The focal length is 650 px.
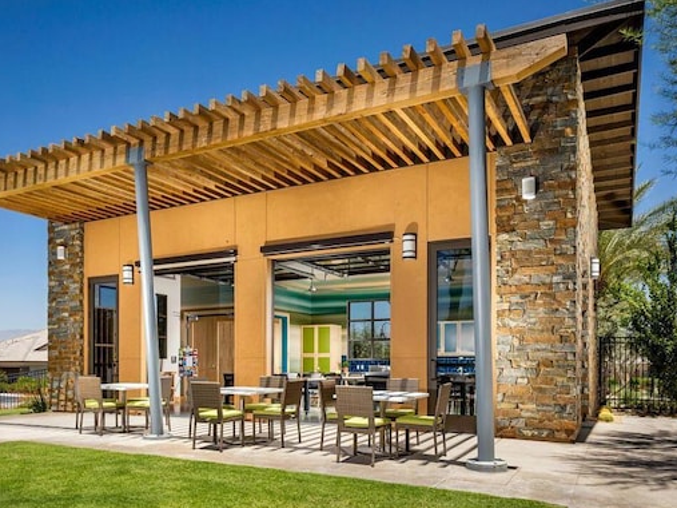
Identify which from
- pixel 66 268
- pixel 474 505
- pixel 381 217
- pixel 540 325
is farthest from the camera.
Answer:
pixel 66 268

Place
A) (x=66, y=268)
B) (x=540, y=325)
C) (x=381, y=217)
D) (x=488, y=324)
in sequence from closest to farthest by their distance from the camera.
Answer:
(x=488, y=324) < (x=540, y=325) < (x=381, y=217) < (x=66, y=268)

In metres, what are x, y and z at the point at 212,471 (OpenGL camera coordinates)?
(-1.21, -2.08, -6.21)

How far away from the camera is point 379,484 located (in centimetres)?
561

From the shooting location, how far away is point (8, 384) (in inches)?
1343

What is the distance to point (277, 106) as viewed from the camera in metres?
7.44

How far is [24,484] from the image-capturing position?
568cm

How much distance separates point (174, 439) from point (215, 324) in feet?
25.9

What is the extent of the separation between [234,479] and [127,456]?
1797 millimetres

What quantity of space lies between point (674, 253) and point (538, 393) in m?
6.38

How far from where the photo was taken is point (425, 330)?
29.8ft

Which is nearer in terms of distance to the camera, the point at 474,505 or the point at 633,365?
the point at 474,505

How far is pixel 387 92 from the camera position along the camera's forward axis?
264 inches

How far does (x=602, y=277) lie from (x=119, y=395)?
15.3 m

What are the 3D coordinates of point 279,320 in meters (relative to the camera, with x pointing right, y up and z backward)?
(-1.47, -1.65, -16.19)

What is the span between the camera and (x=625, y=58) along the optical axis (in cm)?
803

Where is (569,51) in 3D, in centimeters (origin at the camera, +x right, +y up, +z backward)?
(273, 240, -787)

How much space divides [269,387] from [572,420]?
13.3ft

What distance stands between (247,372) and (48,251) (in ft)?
18.4

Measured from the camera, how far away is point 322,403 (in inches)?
311

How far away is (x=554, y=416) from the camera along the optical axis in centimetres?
797

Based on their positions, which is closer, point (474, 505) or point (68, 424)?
point (474, 505)
